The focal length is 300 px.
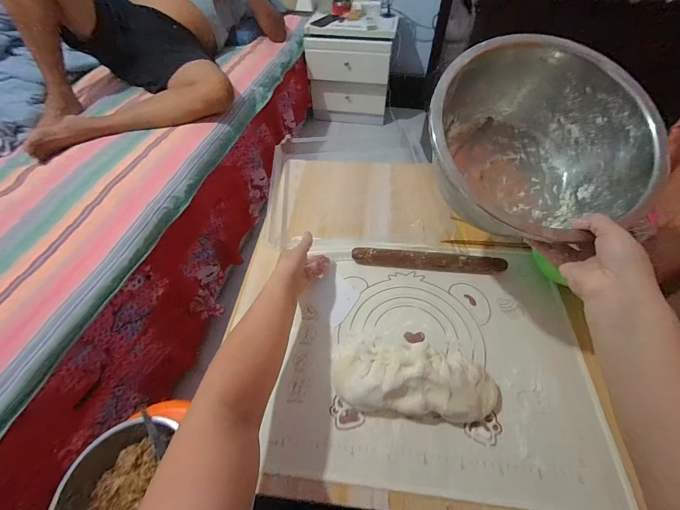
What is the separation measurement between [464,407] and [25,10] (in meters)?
1.501

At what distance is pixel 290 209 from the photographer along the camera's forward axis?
69.5 cm

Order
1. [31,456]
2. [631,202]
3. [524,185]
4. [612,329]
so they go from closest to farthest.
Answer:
[612,329] < [631,202] < [524,185] < [31,456]

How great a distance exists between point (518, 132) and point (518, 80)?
79 mm

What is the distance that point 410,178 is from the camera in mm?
754

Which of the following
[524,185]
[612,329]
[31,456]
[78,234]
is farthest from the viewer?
[78,234]

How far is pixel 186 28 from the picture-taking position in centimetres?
122.5

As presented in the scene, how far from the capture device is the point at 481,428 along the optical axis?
41.9cm

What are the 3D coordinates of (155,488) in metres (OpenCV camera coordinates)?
(-0.151, 0.191, 0.248)

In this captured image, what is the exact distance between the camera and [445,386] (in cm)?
40.2

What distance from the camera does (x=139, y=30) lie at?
1143mm

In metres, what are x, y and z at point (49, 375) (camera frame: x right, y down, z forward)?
(-0.547, 0.227, 0.572)

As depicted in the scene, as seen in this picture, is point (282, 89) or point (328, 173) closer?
point (328, 173)

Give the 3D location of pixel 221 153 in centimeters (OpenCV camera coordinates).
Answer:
(-40.0, -34.2, 102.5)

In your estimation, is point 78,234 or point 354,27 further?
point 354,27

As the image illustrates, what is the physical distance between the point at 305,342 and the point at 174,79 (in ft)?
3.351

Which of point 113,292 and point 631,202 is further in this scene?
point 113,292

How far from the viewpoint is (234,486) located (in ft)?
0.888

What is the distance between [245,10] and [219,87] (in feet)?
2.231

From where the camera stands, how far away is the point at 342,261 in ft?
1.975

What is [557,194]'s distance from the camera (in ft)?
1.602

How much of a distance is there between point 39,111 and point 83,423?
3.355 ft

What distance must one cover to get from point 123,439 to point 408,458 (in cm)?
54.9
